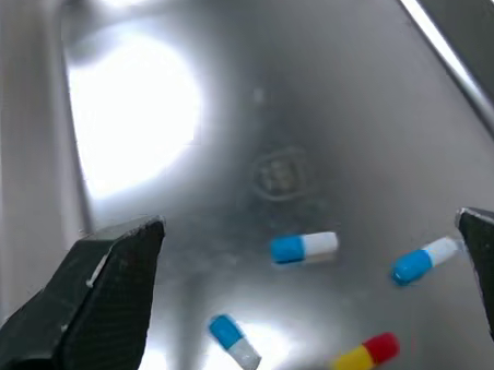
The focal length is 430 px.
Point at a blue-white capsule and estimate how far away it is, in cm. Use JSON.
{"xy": [223, 329], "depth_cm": 12.6}
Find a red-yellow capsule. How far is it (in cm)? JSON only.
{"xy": [378, 349], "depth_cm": 12.2}
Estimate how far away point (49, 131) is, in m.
0.16
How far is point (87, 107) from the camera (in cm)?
16.8
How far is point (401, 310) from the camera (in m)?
0.13
